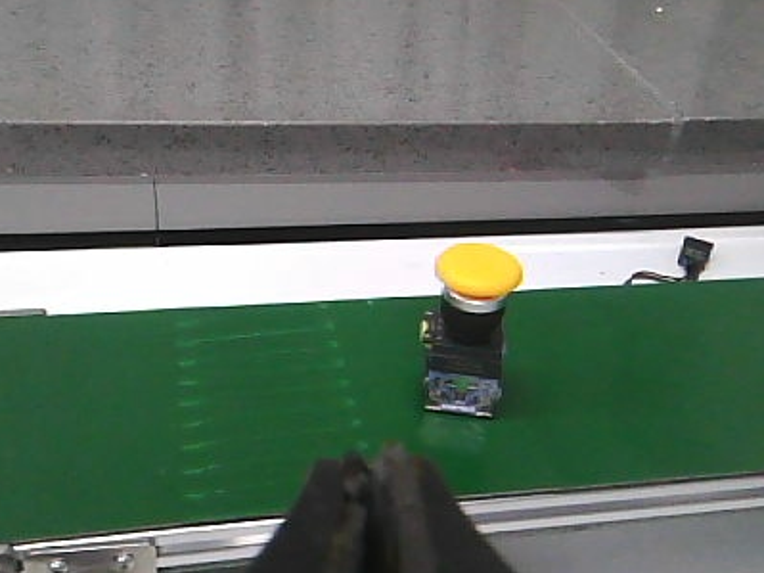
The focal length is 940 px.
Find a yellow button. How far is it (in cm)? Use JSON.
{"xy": [479, 271], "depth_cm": 42.3}
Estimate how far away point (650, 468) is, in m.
0.423
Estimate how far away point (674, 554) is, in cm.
47.8
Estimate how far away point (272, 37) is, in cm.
76.3
